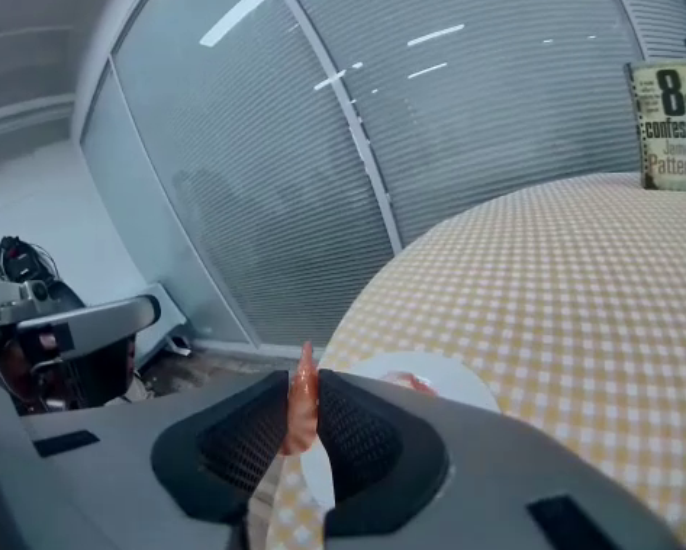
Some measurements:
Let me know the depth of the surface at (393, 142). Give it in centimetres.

around 62 cm

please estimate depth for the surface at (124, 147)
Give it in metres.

around 0.84 m

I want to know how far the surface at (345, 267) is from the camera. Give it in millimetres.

around 909 mm

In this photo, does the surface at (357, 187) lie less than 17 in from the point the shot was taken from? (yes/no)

no

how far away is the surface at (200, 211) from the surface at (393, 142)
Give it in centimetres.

around 96 cm

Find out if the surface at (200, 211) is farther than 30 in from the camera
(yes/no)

yes

